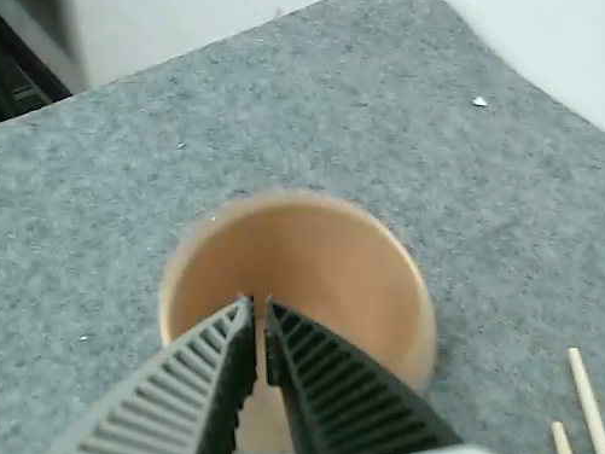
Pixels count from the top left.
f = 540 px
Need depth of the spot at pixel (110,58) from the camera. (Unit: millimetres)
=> 807 mm.
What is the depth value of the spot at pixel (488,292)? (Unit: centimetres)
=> 25.8 cm.
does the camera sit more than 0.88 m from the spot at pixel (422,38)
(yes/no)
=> No.
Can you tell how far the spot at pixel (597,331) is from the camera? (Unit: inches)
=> 10.1 in.
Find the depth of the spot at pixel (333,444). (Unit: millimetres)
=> 85 mm.
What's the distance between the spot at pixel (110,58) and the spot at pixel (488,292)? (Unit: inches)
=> 28.3 in.
